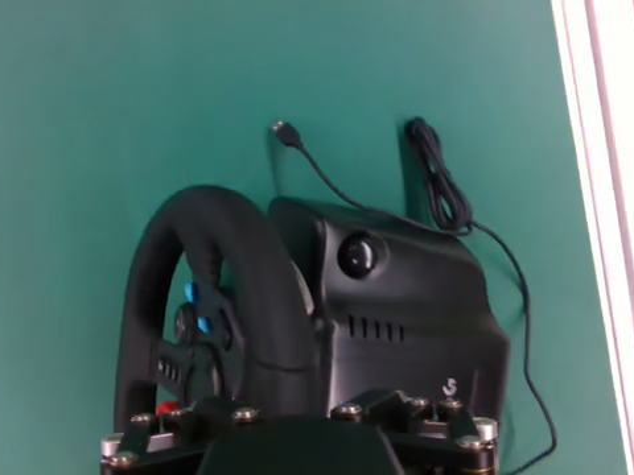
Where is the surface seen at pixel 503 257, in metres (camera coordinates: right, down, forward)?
(0.166, 0.018, 0.536)

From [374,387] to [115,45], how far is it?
14.54 inches

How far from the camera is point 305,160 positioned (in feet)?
1.744

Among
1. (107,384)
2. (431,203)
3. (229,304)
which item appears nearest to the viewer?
(229,304)

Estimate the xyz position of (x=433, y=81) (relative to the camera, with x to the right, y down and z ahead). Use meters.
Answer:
(0.101, -0.136, 0.523)

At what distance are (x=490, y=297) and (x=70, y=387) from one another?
0.398m

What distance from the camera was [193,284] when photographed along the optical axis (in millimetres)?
406

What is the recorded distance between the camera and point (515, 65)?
1.709ft

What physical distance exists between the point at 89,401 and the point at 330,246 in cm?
30.8

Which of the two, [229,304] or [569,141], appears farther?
[569,141]

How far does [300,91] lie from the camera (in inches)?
20.74

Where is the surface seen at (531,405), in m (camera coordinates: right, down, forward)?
(0.196, 0.154, 0.548)

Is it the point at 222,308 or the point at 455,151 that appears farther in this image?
the point at 455,151

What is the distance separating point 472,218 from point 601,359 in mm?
174

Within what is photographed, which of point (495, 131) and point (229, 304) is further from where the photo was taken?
point (495, 131)

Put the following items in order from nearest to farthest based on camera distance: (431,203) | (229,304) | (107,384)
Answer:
(229,304) → (431,203) → (107,384)

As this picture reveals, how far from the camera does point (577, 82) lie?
523mm

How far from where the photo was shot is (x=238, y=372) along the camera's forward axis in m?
0.361

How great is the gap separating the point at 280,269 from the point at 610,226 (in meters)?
0.357

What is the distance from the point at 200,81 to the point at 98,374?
28.7 centimetres

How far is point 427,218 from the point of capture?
530 millimetres

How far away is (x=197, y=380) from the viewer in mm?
398

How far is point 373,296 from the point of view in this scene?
41.3 centimetres
